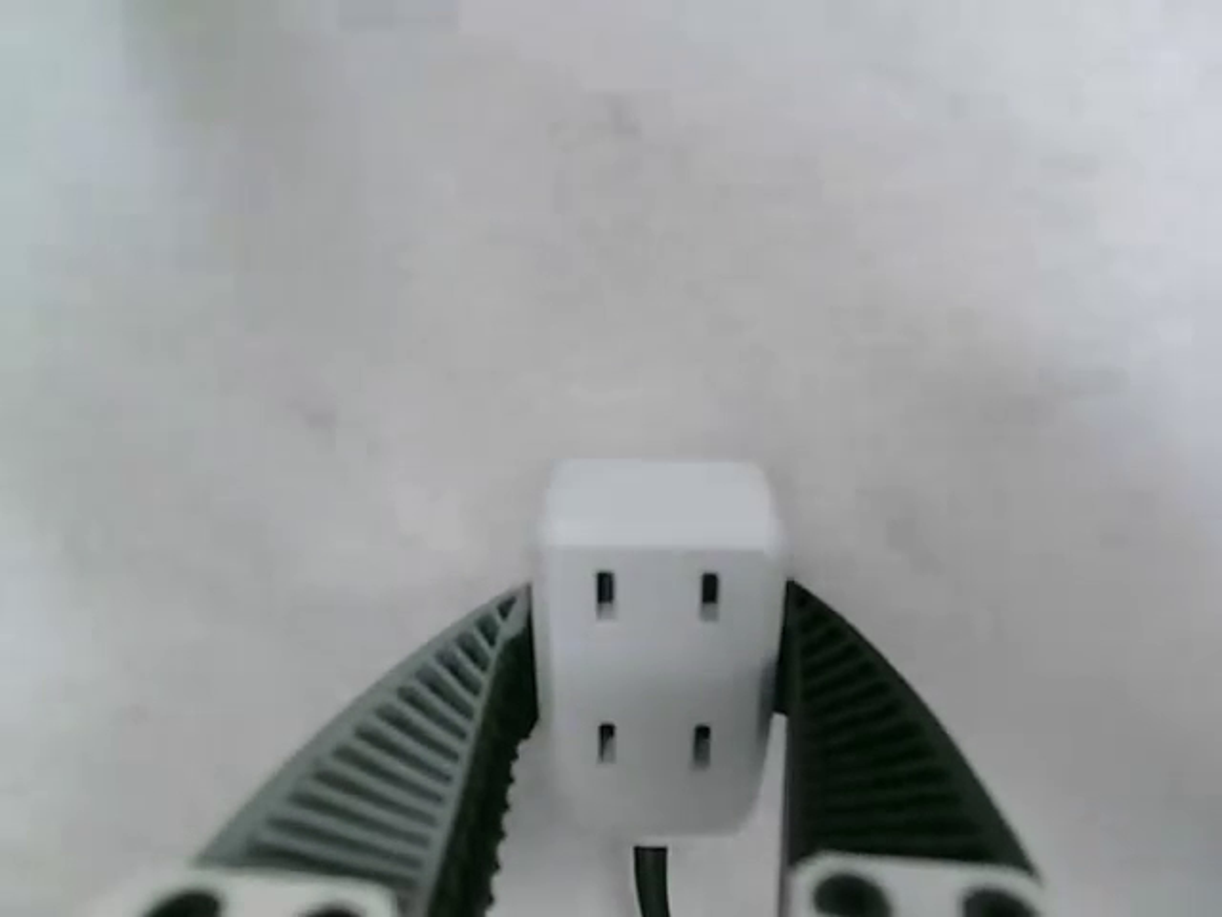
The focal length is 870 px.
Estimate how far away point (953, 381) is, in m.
0.11
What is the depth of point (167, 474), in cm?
11.3
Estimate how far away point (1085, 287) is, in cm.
10.1
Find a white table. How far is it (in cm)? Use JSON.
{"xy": [287, 287], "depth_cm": 10.1}
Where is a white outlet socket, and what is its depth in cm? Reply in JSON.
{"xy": [661, 545], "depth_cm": 9.9}
